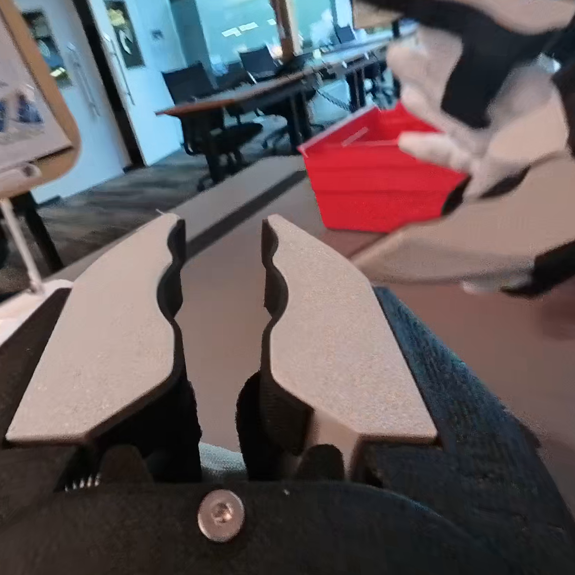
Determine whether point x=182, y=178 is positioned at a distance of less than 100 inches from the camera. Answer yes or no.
No.
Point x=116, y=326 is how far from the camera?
3.1 inches.
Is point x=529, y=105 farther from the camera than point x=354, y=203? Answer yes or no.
No.
